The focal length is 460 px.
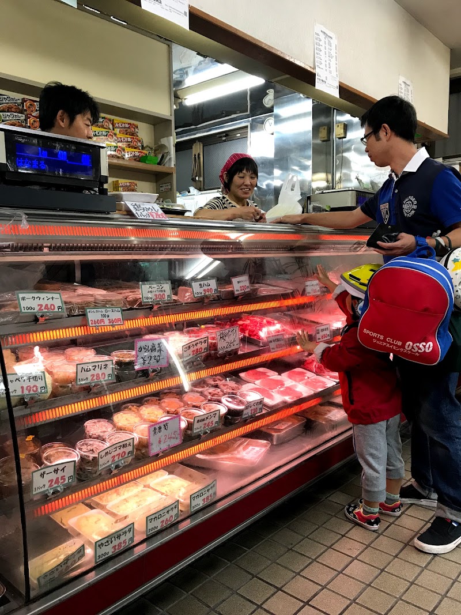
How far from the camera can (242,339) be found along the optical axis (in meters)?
2.80

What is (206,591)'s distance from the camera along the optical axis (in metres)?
2.22

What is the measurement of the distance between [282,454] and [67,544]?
4.68ft

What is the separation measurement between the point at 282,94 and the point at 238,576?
477 centimetres

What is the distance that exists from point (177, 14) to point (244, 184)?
145 cm

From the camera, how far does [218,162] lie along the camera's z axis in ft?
26.1

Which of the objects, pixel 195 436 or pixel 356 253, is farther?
pixel 356 253

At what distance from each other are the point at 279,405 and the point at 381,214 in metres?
1.43

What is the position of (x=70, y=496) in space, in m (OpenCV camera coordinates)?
(-0.62, 0.73, 1.77)

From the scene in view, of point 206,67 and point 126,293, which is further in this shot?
point 206,67

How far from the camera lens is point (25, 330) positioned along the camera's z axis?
5.39ft

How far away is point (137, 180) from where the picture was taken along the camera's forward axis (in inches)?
228

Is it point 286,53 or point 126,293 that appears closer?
point 126,293

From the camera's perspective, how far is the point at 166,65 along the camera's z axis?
19.3 ft

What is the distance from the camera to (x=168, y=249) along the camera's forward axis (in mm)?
2238

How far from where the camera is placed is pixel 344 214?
328cm

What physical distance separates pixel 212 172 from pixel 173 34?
17.8ft

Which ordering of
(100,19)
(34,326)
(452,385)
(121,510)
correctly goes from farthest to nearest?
(100,19) → (452,385) → (121,510) → (34,326)

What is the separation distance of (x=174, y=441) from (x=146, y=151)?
4417 millimetres

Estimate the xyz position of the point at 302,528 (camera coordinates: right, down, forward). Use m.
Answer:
(0.43, 1.32, 2.75)

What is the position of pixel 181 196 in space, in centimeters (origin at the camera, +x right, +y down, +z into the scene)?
(-87, -198, 816)

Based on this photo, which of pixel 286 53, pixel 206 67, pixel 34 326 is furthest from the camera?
pixel 206 67

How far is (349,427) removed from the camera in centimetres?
335
